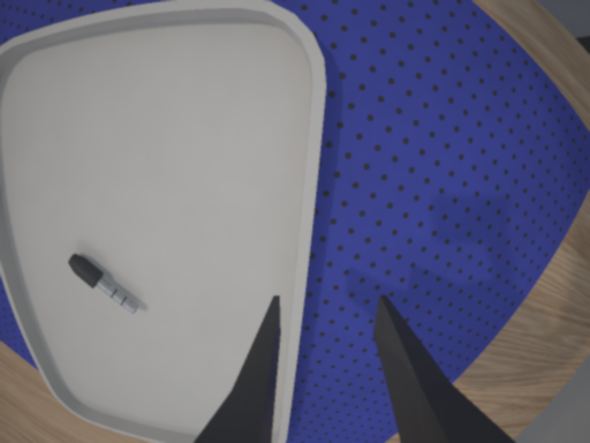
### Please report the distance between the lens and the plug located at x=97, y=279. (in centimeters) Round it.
Somewhere near 15 cm.

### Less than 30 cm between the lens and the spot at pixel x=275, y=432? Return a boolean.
True

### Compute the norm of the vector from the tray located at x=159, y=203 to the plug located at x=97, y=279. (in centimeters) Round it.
~6 cm

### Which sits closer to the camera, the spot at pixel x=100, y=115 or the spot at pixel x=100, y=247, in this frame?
It's the spot at pixel x=100, y=115.

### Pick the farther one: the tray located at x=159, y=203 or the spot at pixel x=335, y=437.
The spot at pixel x=335, y=437 is deeper.

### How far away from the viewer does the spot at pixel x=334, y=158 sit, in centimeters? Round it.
Around 15 cm.

